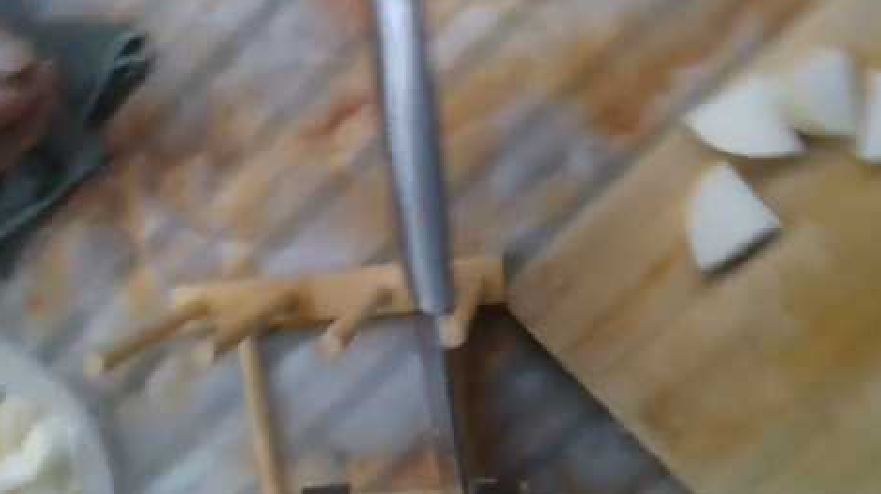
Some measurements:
- To line the silver handle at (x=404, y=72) up horizontally with the white radish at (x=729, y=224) in the image, which way should it not slide, left or right?
= left
- Of the two upright gridlines in a rule-of-thirds overlay, which one, left or right, is more distant from the white radish?
= left
